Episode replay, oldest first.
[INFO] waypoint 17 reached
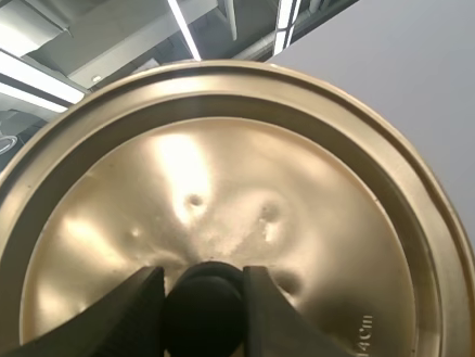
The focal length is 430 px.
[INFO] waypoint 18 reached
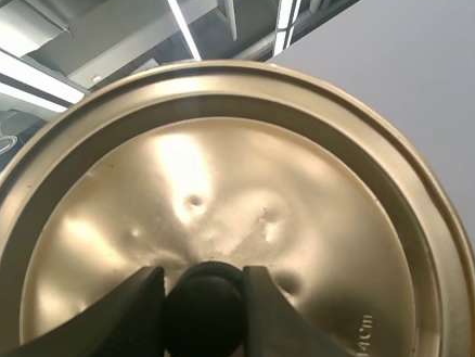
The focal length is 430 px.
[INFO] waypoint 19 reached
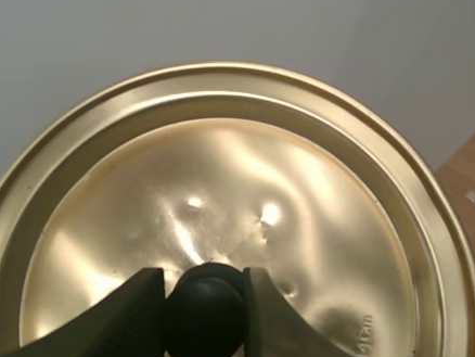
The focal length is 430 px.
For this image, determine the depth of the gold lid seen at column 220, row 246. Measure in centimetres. Approx. 14.2cm
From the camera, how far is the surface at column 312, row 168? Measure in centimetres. Approx. 14.7cm
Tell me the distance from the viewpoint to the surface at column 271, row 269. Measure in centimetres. Approx. 14.0cm
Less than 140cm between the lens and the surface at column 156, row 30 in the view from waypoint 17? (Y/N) N
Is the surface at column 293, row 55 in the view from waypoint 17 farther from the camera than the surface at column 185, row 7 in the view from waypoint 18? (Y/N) N
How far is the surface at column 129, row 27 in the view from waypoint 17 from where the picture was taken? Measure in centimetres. Approx. 267.3cm
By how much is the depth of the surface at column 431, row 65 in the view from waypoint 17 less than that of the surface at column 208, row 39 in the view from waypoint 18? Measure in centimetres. 294.4cm
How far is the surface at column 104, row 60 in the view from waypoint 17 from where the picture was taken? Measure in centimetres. Approx. 289.3cm
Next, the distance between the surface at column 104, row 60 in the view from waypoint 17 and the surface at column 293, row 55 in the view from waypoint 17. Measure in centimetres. Approx. 269.7cm
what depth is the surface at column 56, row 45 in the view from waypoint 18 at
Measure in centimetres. Approx. 252.2cm
